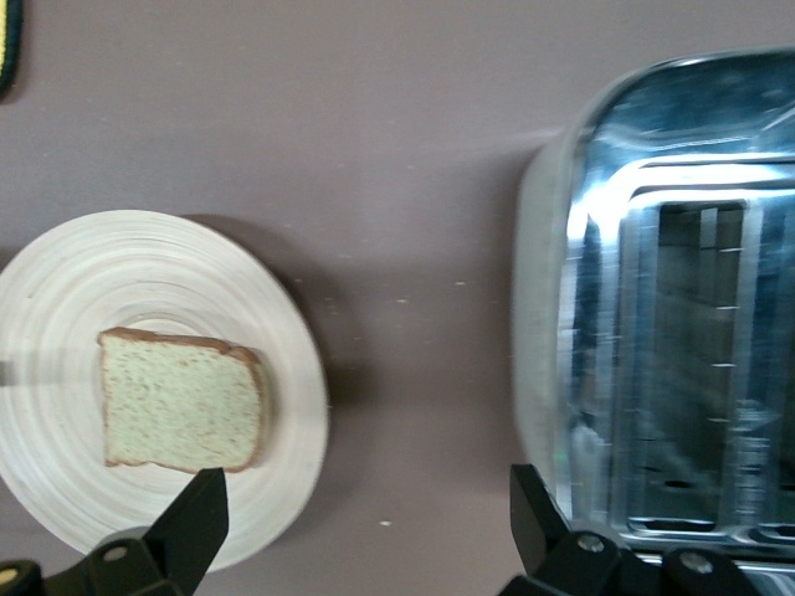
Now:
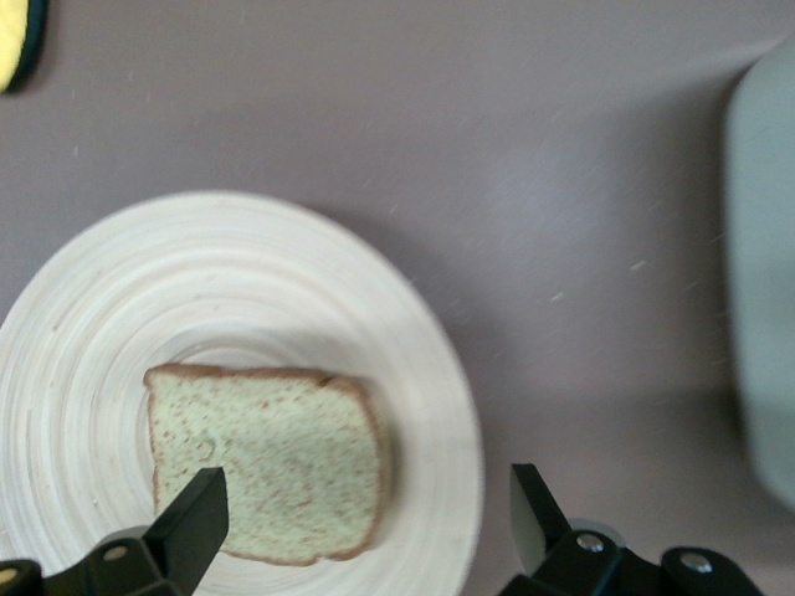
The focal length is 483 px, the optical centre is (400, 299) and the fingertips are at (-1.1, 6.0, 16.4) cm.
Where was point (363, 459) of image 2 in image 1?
[250, 406]
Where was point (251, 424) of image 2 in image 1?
[175, 376]
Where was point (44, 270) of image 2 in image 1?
[21, 254]
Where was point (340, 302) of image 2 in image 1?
[241, 295]
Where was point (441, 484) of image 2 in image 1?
[302, 426]
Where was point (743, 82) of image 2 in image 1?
[532, 162]
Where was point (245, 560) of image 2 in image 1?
[168, 469]
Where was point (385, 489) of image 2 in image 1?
[265, 427]
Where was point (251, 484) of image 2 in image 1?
[173, 418]
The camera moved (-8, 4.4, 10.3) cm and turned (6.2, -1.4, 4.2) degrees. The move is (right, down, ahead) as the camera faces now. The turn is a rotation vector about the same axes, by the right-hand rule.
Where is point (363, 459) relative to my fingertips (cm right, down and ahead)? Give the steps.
In image 1: (250, 406)
Lens distortion: small
Without the rotation = (250, 406) rotated by (-6.2, 1.4, -4.2) degrees = (269, 472)
Parallax in x = 269 - 363 = -94 px
Pixels from centre = 269 - 400 = -131 px
Depth = (focal length * move right - pixels from centre * move ahead) / parallax = (483 * (-8) - (-131) * 10.3) / (-94) = (-3864 - (-1349.3)) / (-94) = -2514.7 / (-94) = 26.8 cm
Right of the camera = (x - centre x) * depth / focal length = (363 - 400) * 26.8 / 483 = -2.1 cm
Down from the camera = (y - centre y) * depth / focal length = (459 - 299) * 26.8 / 483 = 8.9 cm
Offset = (right, down, depth) - fingertips = (-2.1, 8.9, 26.8) - (-1.1, 6.0, 16.4) = (-1.0, 2.9, 10.4) cm
Would closing now pinch that exact spot? no
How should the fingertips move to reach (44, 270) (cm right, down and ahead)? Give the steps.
In image 1: (21, 254)
Lens distortion: small
Without the rotation = (21, 254) rotated by (-6.2, 1.4, -4.2) degrees = (40, 334)
Parallax in y = 334 - 270 = 64 px
Pixels from centre = 334 - 299 = 35 px
Depth = (focal length * move down - pixels from centre * move ahead) / parallax = (483 * 4.4 - 35 * 10.3) / 64 = (2125.2 - 360.5) / 64 = 1764.7 / 64 = 27.6 cm
Right of the camera ≈ -20.6 cm
Down from the camera ≈ -1.7 cm
Offset = (right, down, depth) - fingertips = (-20.6, -1.7, 27.6) - (-1.1, 6.0, 16.4) = (-19.5, -7.7, 11.2) cm
Would closing now pinch that exact spot? no
